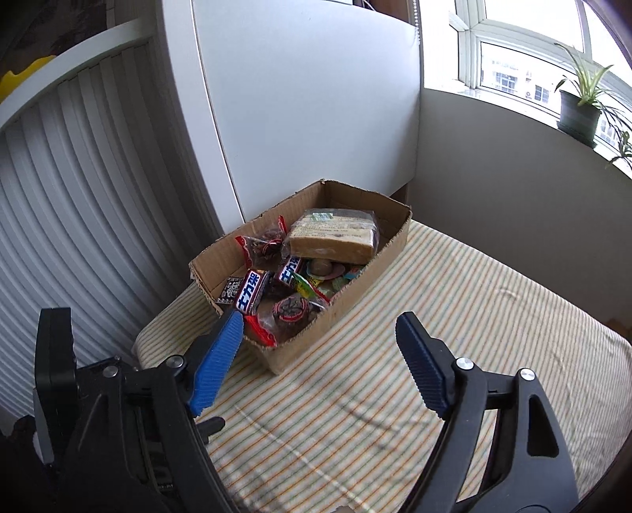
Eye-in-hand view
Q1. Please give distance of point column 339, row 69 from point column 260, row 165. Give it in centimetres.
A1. ~23.5 centimetres

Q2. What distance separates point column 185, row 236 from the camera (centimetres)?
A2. Close to 42.1 centimetres.

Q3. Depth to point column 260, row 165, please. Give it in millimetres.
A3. 339 millimetres.

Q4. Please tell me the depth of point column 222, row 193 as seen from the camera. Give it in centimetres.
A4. Its depth is about 30.6 centimetres.

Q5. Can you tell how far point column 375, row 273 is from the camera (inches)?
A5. Its depth is about 10.9 inches.

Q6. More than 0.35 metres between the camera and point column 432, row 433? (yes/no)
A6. No.

